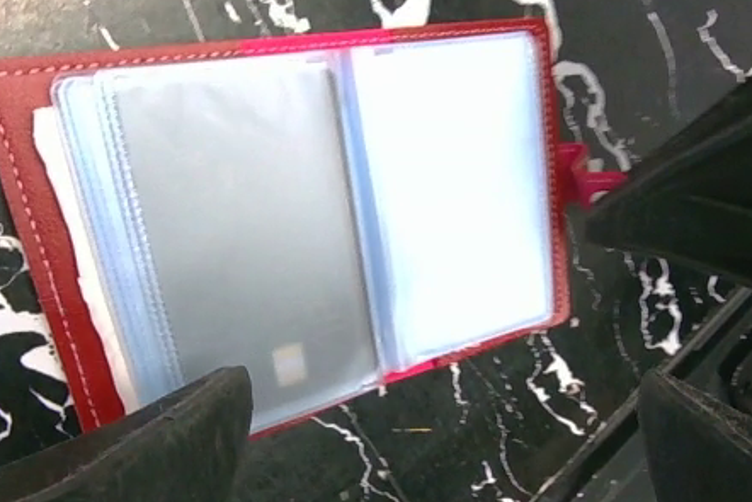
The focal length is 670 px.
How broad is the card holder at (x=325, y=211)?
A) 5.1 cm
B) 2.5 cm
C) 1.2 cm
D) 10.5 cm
D)
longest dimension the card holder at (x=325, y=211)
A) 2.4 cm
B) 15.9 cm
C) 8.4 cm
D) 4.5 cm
B)
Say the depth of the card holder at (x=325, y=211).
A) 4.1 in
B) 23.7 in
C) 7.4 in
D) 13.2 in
C)
